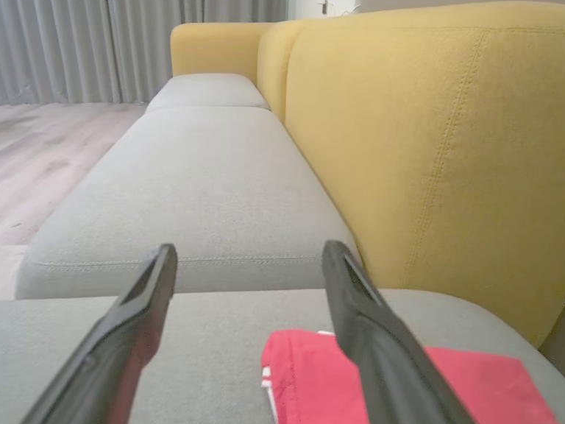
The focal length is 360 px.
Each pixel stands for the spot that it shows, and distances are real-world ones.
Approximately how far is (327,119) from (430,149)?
0.423m

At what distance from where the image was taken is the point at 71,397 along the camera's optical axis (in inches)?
2.21

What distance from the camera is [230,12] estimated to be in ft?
10.796

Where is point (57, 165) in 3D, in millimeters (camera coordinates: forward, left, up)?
(1832, 1208, 253)

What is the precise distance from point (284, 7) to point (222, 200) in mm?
3238

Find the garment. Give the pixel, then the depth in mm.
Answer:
(318, 386), 243 mm

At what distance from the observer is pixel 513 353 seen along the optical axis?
1.245ft

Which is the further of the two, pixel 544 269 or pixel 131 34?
pixel 131 34

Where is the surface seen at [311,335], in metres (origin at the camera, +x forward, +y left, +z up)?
(0.279, -0.022, -0.095)

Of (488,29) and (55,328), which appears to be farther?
(488,29)

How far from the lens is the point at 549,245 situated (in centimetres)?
52.3

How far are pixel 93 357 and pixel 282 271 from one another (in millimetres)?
492

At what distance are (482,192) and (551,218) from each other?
0.362 ft

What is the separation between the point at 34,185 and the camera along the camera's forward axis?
1583mm

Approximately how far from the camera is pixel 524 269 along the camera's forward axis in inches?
21.18

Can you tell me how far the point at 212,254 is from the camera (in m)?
0.541

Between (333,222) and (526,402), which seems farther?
(333,222)

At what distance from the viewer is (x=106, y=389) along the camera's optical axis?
0.200 ft
